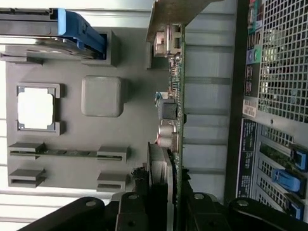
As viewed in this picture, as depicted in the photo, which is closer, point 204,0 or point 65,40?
point 204,0

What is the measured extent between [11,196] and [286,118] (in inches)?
13.70

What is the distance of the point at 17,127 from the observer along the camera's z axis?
0.303 m

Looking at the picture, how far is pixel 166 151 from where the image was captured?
14.6 cm

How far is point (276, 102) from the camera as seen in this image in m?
0.224

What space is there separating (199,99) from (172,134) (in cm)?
18.5

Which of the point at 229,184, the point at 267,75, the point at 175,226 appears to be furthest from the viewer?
the point at 229,184

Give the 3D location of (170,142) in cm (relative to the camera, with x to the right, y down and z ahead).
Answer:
(0.9, 1.6, 14.4)

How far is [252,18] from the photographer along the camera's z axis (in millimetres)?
275

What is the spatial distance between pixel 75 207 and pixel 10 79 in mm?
271

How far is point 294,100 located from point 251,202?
0.126 m

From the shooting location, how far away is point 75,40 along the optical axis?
175mm

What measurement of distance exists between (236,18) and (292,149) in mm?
169

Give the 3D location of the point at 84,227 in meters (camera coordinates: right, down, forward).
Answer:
(-0.026, 0.042, 0.093)

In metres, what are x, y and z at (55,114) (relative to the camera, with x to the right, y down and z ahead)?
(-0.124, -0.002, 0.310)

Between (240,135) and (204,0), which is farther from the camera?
(240,135)

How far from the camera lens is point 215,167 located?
330 mm

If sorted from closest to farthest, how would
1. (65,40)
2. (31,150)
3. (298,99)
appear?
(65,40) < (298,99) < (31,150)

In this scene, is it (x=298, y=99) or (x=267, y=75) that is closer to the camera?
(x=298, y=99)

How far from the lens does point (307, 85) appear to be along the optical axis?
0.589ft

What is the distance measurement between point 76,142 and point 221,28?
0.757 feet

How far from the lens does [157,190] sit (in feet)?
0.404

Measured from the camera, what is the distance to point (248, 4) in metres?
0.283
